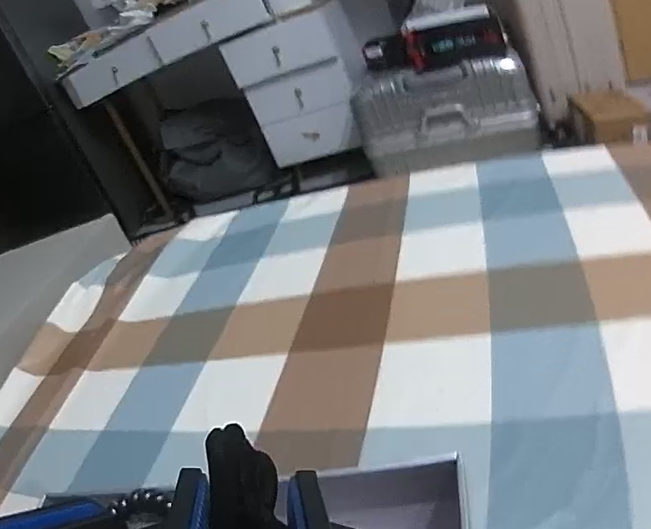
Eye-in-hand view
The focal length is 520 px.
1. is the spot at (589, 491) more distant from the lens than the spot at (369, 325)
No.
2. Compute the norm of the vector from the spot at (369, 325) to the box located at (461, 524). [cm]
About 19.5 centimeters apart.
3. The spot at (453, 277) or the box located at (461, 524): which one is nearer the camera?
Going with the box located at (461, 524).
